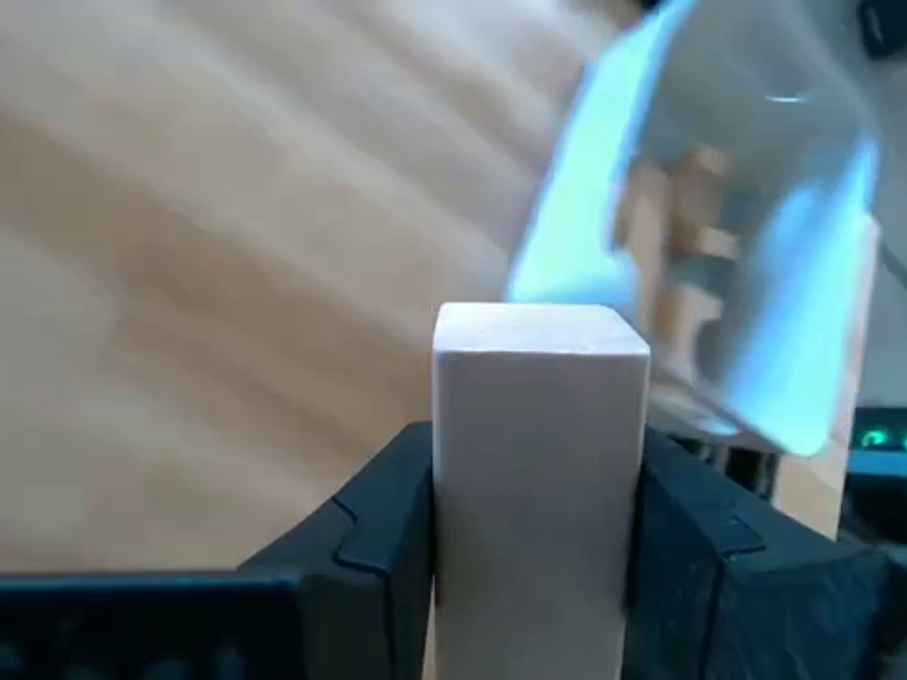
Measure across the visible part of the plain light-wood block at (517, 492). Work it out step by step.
True span ≈ 2.7 cm
Endpoints: (435, 492), (633, 492)
Span in the image = 633 - 435 = 198 px
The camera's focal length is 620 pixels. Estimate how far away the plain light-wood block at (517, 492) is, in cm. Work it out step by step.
Depth = focal length * true span / span in the image = 620 * 2.7 / 198 = 8.5 cm
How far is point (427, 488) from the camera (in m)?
0.082
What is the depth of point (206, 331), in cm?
21.2
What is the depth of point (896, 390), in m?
2.527
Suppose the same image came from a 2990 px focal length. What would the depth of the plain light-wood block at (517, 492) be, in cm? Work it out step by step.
Depth = focal length * true span / span in the image = 2990 * 2.7 / 198 = 40.8 cm
